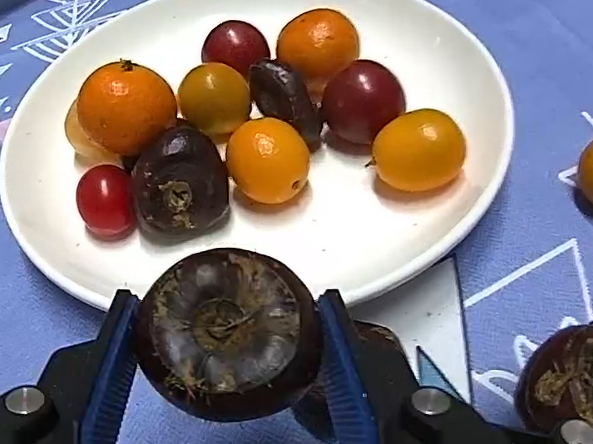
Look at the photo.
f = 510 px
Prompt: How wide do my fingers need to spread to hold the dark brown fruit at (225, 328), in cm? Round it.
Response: About 4 cm.

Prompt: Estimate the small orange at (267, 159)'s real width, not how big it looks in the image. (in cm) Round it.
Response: About 3 cm.

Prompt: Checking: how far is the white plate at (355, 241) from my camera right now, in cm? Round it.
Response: About 21 cm.

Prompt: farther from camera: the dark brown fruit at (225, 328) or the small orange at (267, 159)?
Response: The small orange.

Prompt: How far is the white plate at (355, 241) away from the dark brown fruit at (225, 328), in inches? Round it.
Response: About 5 in.

